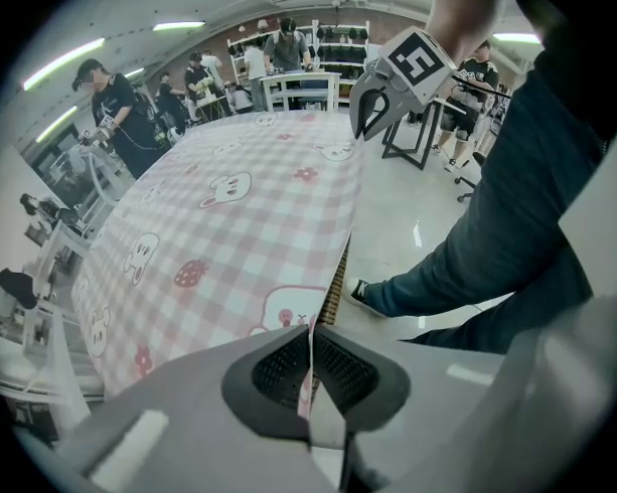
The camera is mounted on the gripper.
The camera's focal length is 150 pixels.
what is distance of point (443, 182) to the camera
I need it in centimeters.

Approx. 123.0 cm.

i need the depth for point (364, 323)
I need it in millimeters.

Approx. 698 mm.

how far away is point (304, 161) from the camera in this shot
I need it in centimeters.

Approx. 23.9 cm.

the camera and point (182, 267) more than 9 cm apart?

Yes.

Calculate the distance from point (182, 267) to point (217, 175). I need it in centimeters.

Approx. 17.9 cm.

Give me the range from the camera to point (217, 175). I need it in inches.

Approx. 9.4 in.

